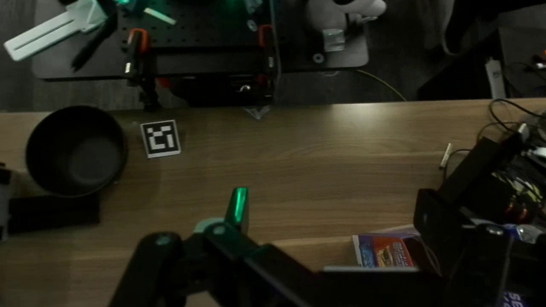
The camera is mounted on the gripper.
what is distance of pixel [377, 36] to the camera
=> 152.1 cm
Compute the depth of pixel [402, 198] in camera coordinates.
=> 66.0 cm
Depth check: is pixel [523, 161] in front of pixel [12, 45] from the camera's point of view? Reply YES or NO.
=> NO
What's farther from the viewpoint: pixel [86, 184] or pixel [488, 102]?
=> pixel [488, 102]
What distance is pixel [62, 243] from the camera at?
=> 59.5 cm
